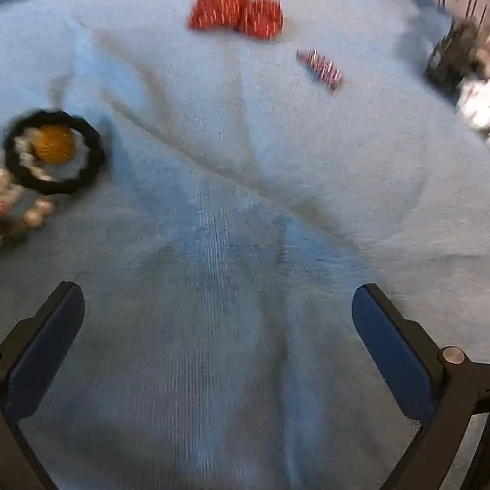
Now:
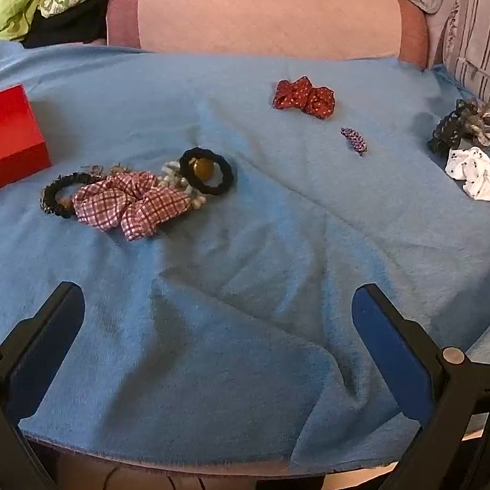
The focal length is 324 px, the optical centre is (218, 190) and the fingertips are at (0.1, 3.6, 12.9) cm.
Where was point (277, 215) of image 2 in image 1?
[184, 226]
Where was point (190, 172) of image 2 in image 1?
[17, 158]
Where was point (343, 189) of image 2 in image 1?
[314, 152]
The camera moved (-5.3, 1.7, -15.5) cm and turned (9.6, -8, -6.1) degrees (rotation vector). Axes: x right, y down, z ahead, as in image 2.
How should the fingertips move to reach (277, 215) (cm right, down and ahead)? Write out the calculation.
Same point in image 1: (184, 226)
Lens distortion: small
Without the rotation = (184, 226) rotated by (-9.6, 8, 6.1) degrees = (222, 281)
Disparity in y = 281 − 215 = 66 px
Pixels from centre = 281 − 190 = 91 px
Depth = (focal length × move down − pixels from centre × move ahead) / disparity = (324 × 1.7 − 91 × (-15.5)) / 66 = (550.8 − (-1410.5)) / 66 = 1961.3 / 66 = 29.7 cm
Right of the camera = (x − centre x) × depth / focal length = (277 − 218) × 29.7 / 324 = 5.4 cm
Down from the camera = (y − centre y) × depth / focal length = (215 − 190) × 29.7 / 324 = 2.3 cm
Offset = (right, down, depth) − fingertips = (5.4, 2.3, 29.7) − (0.1, 3.6, 12.9) = (5.3, -1.3, 16.8) cm
Between the fingers? no
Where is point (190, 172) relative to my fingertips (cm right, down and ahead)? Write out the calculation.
Same point in image 1: (17, 158)
Lens distortion: too large to triangulate
Estimated depth ≈ 31.2 cm
Right of the camera = (x − centre x) × depth / focal length = (190 − 218) × 31.2 / 324 = -2.7 cm
Down from the camera = (y − centre y) × depth / focal length = (172 − 190) × 31.2 / 324 = -1.7 cm
Offset = (right, down, depth) − fingertips = (-2.7, -1.7, 31.2) − (0.1, 3.6, 12.9) = (-2.8, -5.3, 18.3) cm
Between the fingers? no
